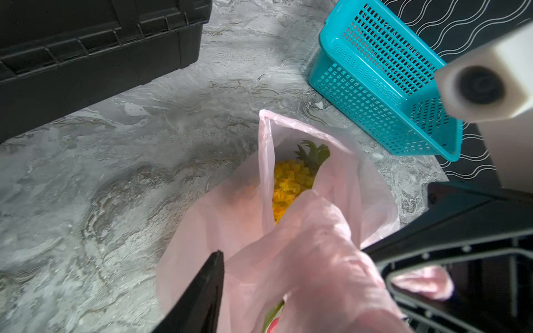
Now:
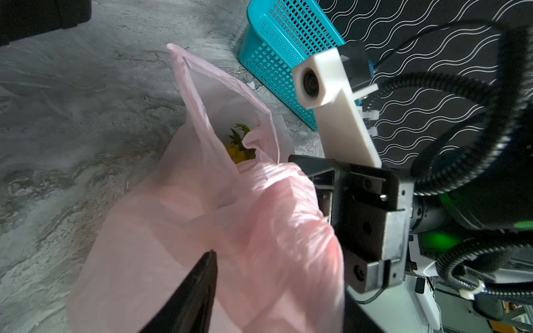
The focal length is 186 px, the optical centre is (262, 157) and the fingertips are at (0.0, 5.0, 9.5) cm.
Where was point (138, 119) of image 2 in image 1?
[220, 133]
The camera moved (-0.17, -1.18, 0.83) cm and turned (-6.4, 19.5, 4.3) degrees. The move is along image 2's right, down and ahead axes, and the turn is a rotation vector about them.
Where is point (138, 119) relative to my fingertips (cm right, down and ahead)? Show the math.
Same point in image 1: (220, 133)
Lens distortion: small
Without the rotation = (220, 133) rotated by (6.4, -19.5, -4.3) degrees = (140, 112)
Parallax in y = 112 - 119 = -7 px, too small to triangulate
Estimated depth: about 26.4 cm
Right of the camera: about -17.5 cm
Down from the camera: about -5.1 cm
Offset = (right, down, depth) - fingertips = (-17.5, -5.1, 26.4) - (0.0, 5.0, 9.5) = (-17.5, -10.1, 16.9) cm
Between the fingers? no
